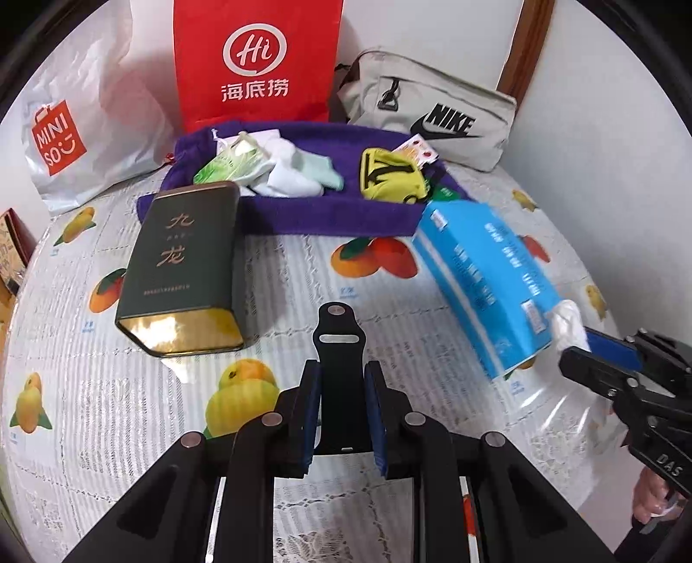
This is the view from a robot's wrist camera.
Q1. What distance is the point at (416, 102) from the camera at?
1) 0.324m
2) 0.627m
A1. 1

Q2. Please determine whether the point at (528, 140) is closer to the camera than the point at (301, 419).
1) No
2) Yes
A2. 1

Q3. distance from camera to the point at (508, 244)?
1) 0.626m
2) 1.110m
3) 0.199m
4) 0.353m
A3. 3

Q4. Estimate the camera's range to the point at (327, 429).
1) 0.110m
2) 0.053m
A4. 1

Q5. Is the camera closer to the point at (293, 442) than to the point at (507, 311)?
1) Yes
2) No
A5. 1

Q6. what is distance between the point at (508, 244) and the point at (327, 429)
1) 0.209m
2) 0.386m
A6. 1

